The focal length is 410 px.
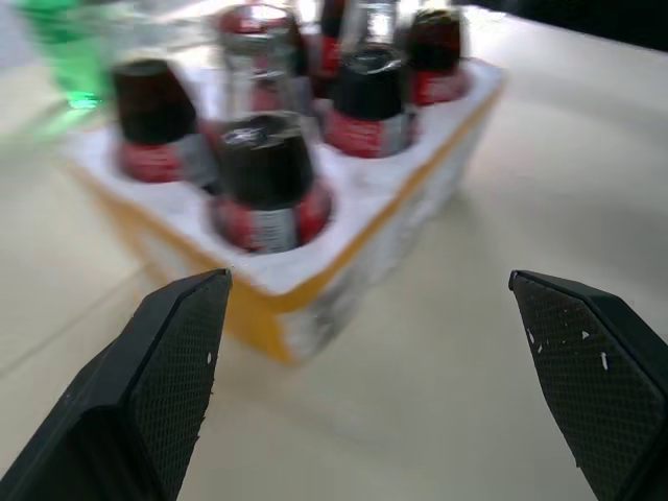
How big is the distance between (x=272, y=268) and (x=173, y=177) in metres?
0.087

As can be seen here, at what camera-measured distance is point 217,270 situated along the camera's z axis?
3.94 inches

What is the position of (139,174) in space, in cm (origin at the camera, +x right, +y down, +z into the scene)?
(-10.4, -4.2, 21.9)

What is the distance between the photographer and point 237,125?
17.8 centimetres

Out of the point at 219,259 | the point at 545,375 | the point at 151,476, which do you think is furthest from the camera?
the point at 219,259

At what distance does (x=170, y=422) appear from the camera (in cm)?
6.7

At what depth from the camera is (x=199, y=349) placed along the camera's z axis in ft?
0.266

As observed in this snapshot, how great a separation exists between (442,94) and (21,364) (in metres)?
0.322

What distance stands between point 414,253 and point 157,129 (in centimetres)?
19.1

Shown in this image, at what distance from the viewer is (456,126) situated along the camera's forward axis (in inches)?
10.20

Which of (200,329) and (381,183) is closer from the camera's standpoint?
(200,329)

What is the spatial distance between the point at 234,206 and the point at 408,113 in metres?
0.119

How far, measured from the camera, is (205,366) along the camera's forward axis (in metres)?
0.083

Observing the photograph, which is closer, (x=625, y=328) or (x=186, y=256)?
(x=625, y=328)

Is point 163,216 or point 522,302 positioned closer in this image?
point 522,302

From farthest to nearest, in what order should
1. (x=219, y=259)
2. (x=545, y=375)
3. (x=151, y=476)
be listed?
(x=219, y=259) → (x=545, y=375) → (x=151, y=476)

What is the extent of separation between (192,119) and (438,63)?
0.524 ft

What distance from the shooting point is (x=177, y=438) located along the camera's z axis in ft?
0.226

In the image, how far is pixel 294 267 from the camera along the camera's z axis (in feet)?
0.607

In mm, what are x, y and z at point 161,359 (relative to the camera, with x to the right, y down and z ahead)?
(-27, 17, 65)

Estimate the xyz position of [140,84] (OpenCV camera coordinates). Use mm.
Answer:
(-95, -84, 200)

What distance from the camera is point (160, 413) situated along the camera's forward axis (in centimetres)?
6.4

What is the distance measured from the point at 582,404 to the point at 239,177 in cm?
14.7
